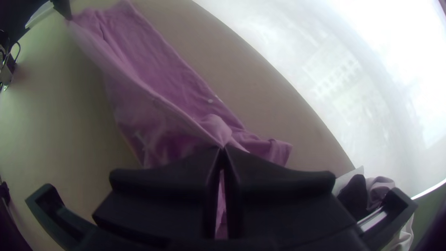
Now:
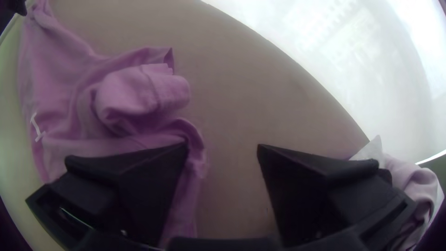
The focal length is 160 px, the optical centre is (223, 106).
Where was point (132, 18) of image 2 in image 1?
[234, 67]
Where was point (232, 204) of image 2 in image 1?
hidden
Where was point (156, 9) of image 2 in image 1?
[248, 65]
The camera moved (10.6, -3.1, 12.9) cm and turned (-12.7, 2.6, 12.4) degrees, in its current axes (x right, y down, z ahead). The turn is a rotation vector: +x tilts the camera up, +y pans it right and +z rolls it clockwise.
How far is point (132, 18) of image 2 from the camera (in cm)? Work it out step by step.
Same point in image 1: (234, 67)
Lens distortion: too large to triangulate
Depth by eye: about 16.6 cm
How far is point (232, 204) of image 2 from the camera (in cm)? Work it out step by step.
Same point in image 1: hidden, so can't triangulate
Depth by eye: about 12.3 cm
